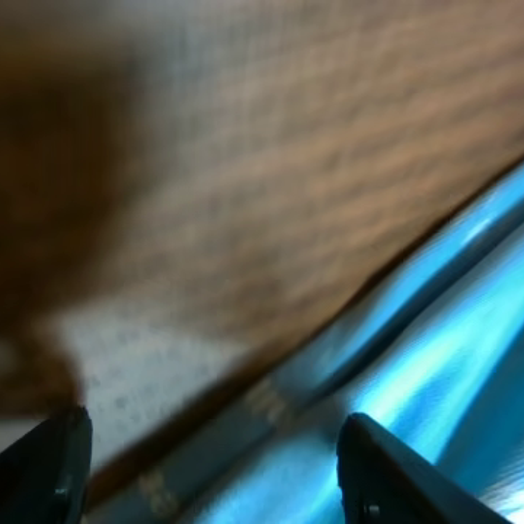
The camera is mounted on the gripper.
Horizontal alignment with the blue cloth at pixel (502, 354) requires moving which way, left or right?
[A] right
[B] left
=> A
How far into the scene is the blue cloth, counting from the camera?
[A] 2.7 inches
[B] 8.4 inches
[C] 1.5 inches
[D] 4.7 inches
=> D
